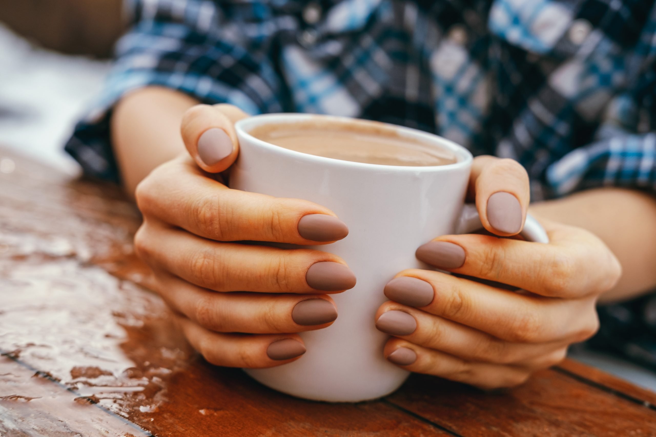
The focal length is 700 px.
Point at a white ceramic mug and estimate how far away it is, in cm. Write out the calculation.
Position in the image: (366, 247)
Opposite edges: (345, 400), (371, 122)
Span in pixels = sqrt((371 - 345)**2 + (400 - 122)**2) = 279 px
True span ~ 9.6 cm
Depth = focal length * true span / span in pixels = 700 * 9.6 / 279 = 24.1 cm
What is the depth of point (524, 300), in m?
0.259
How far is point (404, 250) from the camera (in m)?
0.240
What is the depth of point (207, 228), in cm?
24.3
